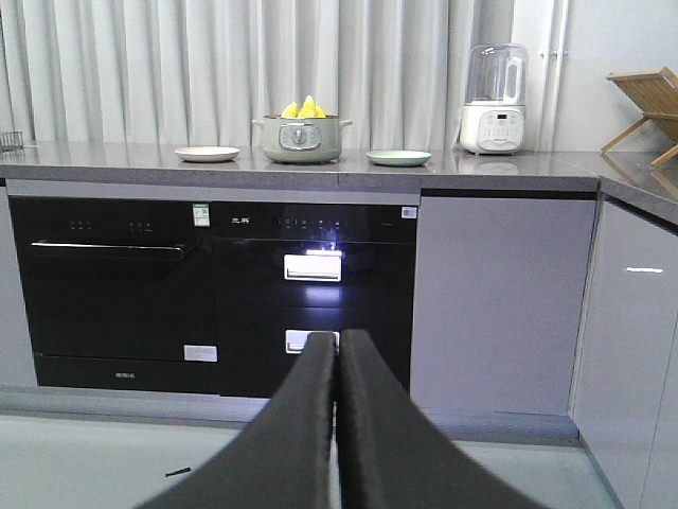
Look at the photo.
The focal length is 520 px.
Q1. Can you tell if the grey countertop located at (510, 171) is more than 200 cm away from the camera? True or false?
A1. false

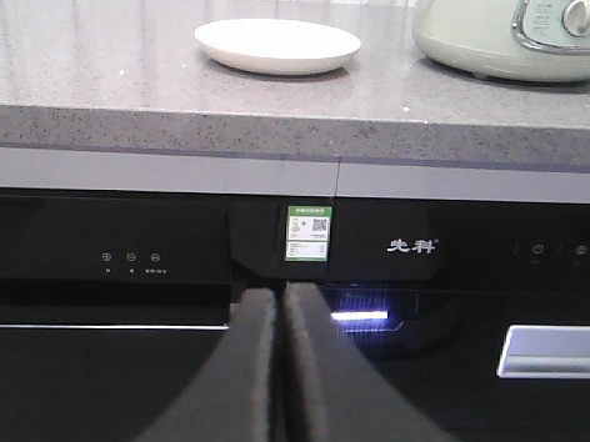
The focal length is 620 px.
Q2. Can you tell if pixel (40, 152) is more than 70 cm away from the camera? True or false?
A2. false

